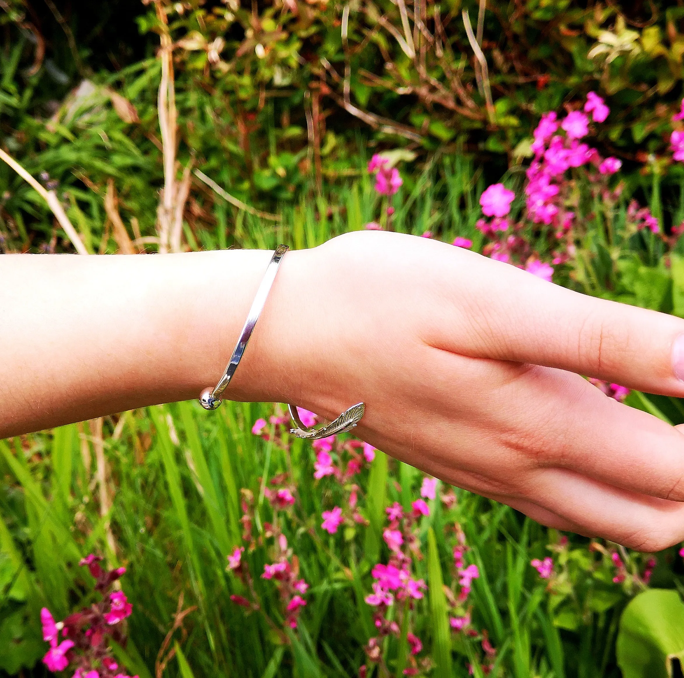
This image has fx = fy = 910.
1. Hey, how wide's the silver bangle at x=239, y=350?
5.7 centimeters
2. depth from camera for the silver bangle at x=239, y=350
35.7 centimeters
